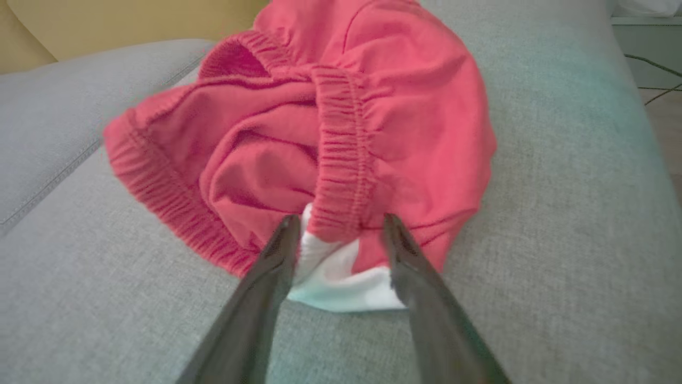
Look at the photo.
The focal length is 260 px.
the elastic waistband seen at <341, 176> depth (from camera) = 9.2 cm
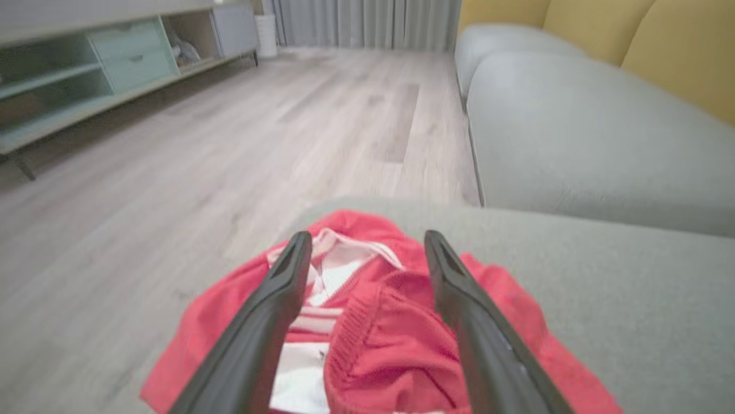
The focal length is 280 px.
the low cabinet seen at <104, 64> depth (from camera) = 130.1 cm
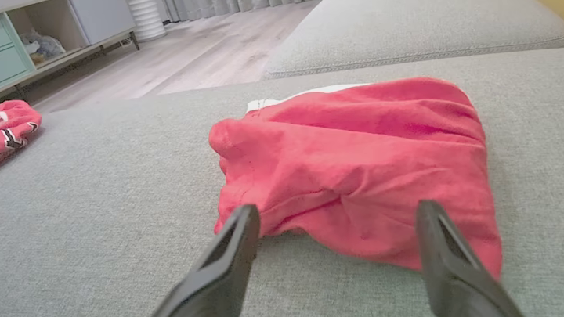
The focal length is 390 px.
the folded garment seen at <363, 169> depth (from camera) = 17.4 cm
